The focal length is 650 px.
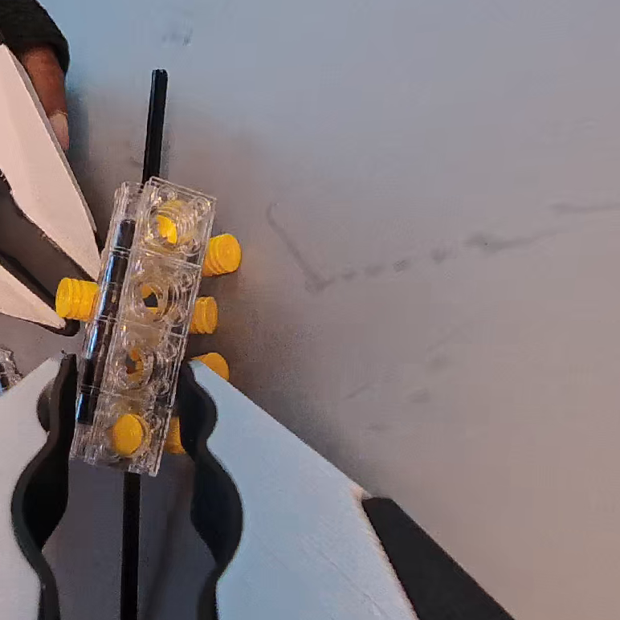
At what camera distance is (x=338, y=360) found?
149mm

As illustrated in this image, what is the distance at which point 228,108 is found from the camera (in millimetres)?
198

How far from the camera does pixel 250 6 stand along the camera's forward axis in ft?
0.674

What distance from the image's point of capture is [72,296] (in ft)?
0.498

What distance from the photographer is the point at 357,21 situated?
0.582 ft

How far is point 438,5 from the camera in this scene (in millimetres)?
164

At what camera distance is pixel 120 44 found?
24.8cm

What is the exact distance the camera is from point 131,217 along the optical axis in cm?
14.6
